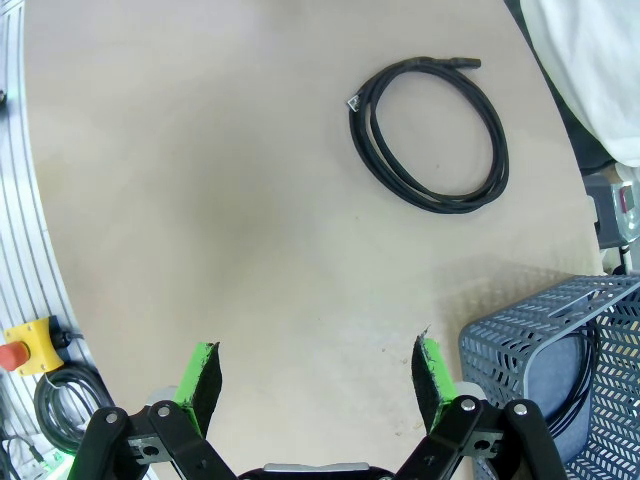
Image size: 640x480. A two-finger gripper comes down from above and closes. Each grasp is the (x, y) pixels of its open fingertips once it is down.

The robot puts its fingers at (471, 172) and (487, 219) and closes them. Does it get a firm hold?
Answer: Yes

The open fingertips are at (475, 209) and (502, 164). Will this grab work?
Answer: No

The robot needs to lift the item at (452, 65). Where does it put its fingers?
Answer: [[381, 62], [402, 89]]

